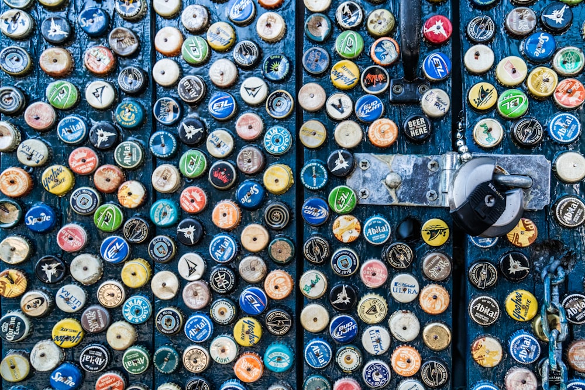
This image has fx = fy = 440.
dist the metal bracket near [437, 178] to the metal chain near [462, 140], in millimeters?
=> Approx. 44mm.
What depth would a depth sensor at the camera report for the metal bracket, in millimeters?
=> Approx. 426mm.
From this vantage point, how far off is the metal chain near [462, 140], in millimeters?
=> Approx. 423mm.
